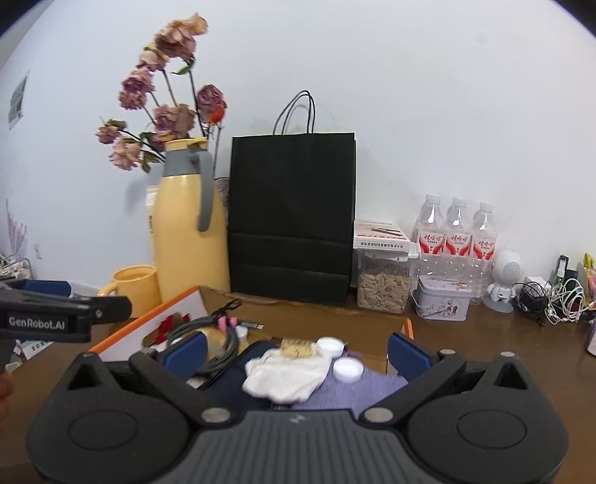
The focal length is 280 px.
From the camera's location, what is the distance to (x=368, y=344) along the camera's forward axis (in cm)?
37.1

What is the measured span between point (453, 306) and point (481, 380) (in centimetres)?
47.0

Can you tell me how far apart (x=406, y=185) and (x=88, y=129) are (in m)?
1.10

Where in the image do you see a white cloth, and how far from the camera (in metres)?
[287,376], 0.242 metres

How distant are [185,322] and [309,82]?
55.5cm

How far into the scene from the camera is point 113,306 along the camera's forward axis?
16.2 centimetres

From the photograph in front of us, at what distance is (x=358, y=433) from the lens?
0.05 meters

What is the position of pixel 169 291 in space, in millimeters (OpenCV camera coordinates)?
(-231, 41, 457)

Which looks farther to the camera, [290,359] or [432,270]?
[432,270]

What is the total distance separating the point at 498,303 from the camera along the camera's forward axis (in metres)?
0.51

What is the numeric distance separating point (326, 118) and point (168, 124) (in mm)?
333

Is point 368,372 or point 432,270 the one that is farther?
point 432,270

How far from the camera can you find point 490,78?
40.9 centimetres

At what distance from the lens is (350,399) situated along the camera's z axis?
0.23m

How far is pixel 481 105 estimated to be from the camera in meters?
0.44

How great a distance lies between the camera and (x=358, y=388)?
240 millimetres

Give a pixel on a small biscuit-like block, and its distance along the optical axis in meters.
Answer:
(296, 346), 0.285 meters

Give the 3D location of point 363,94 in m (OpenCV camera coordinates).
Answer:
(0.141, -0.378, 0.509)

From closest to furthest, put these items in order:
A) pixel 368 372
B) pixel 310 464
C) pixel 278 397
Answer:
pixel 310 464 < pixel 278 397 < pixel 368 372
